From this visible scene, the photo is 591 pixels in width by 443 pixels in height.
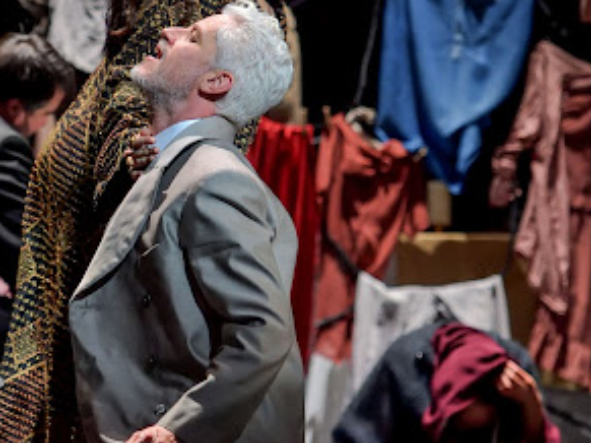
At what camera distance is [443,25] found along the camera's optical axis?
45.9ft

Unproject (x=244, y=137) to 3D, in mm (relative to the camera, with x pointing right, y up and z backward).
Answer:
(-85, 141, -6511)

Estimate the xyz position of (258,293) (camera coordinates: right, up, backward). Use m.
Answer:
(-0.05, -0.11, -5.73)

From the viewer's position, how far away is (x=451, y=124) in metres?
13.8

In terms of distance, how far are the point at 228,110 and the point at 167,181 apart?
9.8 inches

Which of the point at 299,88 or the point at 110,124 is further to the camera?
the point at 299,88

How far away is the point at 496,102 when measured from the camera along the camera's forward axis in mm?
13827

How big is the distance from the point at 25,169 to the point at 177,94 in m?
3.44

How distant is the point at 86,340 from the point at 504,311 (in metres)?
7.57

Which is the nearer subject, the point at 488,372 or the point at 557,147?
the point at 488,372

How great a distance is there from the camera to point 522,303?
14163mm

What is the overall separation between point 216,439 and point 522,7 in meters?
8.41

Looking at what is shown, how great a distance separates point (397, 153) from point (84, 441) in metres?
7.35

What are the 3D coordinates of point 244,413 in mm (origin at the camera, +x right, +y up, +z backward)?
(-74, -278, -5666)

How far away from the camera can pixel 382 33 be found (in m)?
14.1

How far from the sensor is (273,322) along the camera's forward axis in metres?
5.72

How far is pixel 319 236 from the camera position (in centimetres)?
1392

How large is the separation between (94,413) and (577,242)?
8.27 metres

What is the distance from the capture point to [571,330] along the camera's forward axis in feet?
45.8

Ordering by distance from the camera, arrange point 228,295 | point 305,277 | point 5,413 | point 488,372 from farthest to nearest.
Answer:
1. point 305,277
2. point 488,372
3. point 5,413
4. point 228,295

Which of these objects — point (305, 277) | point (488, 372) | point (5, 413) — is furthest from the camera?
point (305, 277)

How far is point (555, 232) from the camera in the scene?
13944mm

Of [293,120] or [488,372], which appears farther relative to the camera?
[293,120]
